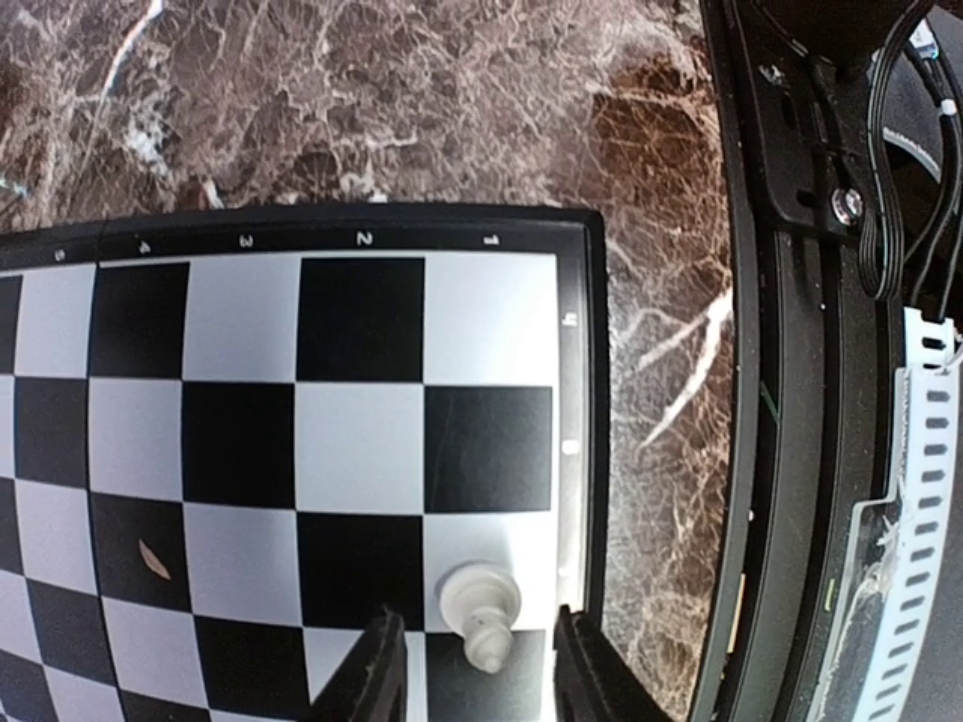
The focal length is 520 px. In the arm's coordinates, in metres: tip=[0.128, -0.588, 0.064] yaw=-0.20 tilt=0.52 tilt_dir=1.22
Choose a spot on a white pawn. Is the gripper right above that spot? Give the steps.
White pawn: pixel (479, 603)
Going straight down, the gripper lands at: (481, 636)
Offset right in the image ≈ 0.000 m
Offset up in the image ≈ 0.003 m
Image right, in the arm's axes = (cos(yaw), sin(yaw)) = (cos(-0.20), sin(-0.20)) = (0.980, -0.199)
Image up, in the arm's axes = (-sin(yaw), cos(yaw)) = (0.199, 0.980)
Move = offset right × image right + offset up × image up = 0.000 × (0.980, -0.199) + 0.003 × (0.199, 0.980) = (0.001, 0.003) m
Goal = tip + move = (0.128, -0.588) + (0.001, 0.003) = (0.129, -0.585) m
Length of the move = √(0.001² + 0.003²) = 0.003 m
Lined up (within 0.02 m)? 0.003 < 0.02, so yes
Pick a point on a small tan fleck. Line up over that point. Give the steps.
Small tan fleck: pixel (155, 561)
Going straight down, the gripper lands at: (481, 636)
Offset right in the image ≈ -0.086 m
Offset up in the image ≈ 0.004 m
Image right, in the arm's axes = (cos(yaw), sin(yaw)) = (cos(-0.20), sin(-0.20)) = (0.980, -0.199)
Image up, in the arm's axes = (-sin(yaw), cos(yaw)) = (0.199, 0.980)
Move = offset right × image right + offset up × image up = -0.086 × (0.980, -0.199) + 0.004 × (0.199, 0.980) = (-0.083, 0.021) m
Goal = tip + move = (0.128, -0.588) + (-0.083, 0.021) = (0.045, -0.567) m
Length of the move = √((-0.083)² + 0.021²) = 0.086 m
Lined up to begin with (within 0.02 m)? 0.086 ≥ 0.02, so no
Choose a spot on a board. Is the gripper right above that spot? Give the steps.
Board: pixel (363, 391)
Going straight down, the gripper lands at: (481, 636)
Offset right in the image ≈ -0.025 m
Offset up in the image ≈ 0.050 m
Image right, in the arm's axes = (cos(yaw), sin(yaw)) = (cos(-0.20), sin(-0.20)) = (0.980, -0.199)
Image up, in the arm's axes = (-sin(yaw), cos(yaw)) = (0.199, 0.980)
Move = offset right × image right + offset up × image up = -0.025 × (0.980, -0.199) + 0.050 × (0.199, 0.980) = (-0.015, 0.054) m
Goal = tip + move = (0.128, -0.588) + (-0.015, 0.054) = (0.113, -0.534) m
Length of the move = √((-0.015)² + 0.054²) = 0.056 m
Lined up (within 0.02 m)? 0.056 ≥ 0.02, so no
